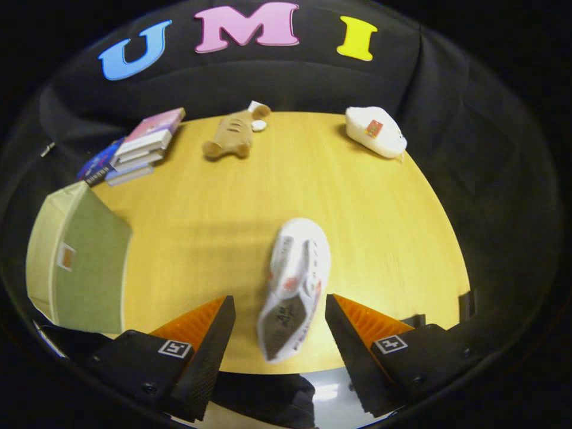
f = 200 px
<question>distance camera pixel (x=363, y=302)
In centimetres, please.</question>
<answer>25.9cm</answer>
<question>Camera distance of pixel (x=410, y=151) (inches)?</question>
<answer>27.5in</answer>
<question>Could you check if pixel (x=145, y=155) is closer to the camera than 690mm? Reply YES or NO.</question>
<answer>YES</answer>
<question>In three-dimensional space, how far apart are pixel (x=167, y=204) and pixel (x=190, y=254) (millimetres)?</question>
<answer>157mm</answer>
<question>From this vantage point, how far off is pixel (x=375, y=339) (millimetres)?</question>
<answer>73mm</answer>
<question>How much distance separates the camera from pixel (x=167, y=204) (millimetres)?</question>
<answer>373mm</answer>
